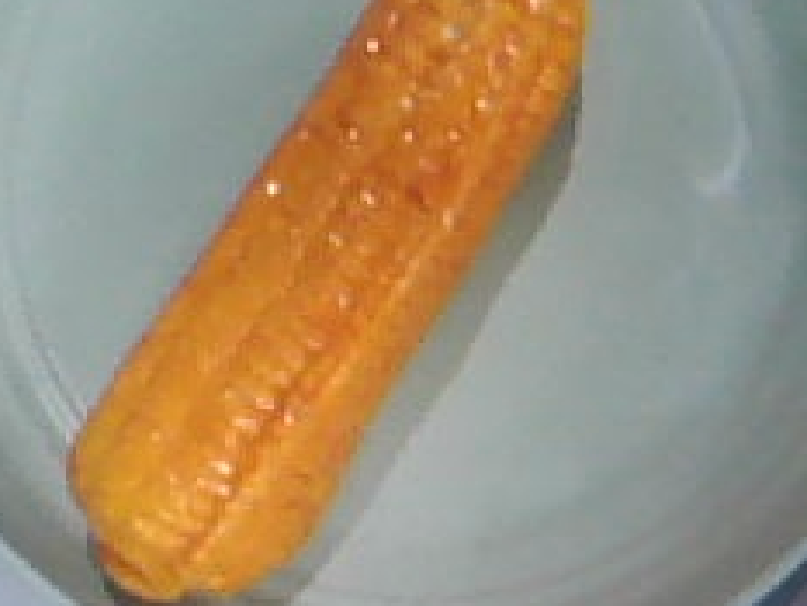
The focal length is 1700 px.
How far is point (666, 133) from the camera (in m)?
0.311
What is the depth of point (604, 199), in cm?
31.2
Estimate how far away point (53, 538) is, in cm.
30.2
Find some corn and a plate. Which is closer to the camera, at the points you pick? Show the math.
Corn: at (219, 438), depth ≈ 27.7 cm
Plate: at (677, 368), depth ≈ 30.9 cm
Compare the depths: 27.7 < 30.9
Closer: corn
